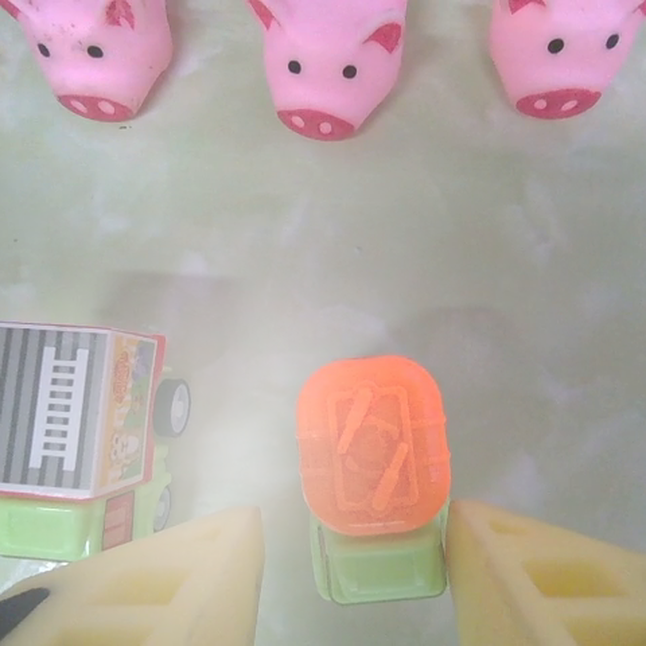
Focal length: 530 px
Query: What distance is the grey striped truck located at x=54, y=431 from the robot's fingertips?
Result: Around 0.054m
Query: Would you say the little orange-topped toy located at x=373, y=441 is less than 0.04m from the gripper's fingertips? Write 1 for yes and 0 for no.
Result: 1
